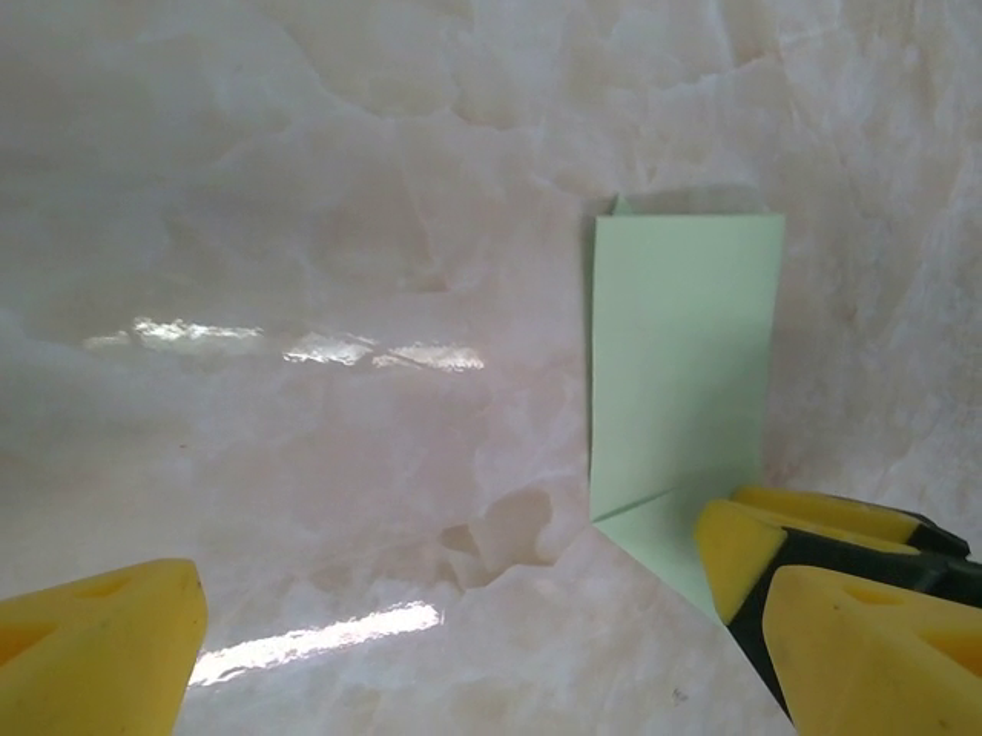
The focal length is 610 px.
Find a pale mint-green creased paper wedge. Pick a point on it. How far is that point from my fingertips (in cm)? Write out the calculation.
Where the fingertips would meet: pixel (486, 593), depth ≈ 9.4 cm
Pale mint-green creased paper wedge: pixel (683, 282), depth ≈ 21.2 cm
Forward = object depth − fingertip depth = 21.2 − 9.4 = 11.8 cm
Right of the fingertips ≈ 7.0 cm
Down from the fingertips ≈ -6.6 cm
Total distance = √(forward² + right² + down²) = √(11.8² + 7.0² + (-6.6)²) = 15.2 cm
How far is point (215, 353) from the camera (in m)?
0.126
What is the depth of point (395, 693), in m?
0.164
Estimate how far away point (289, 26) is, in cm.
12.5
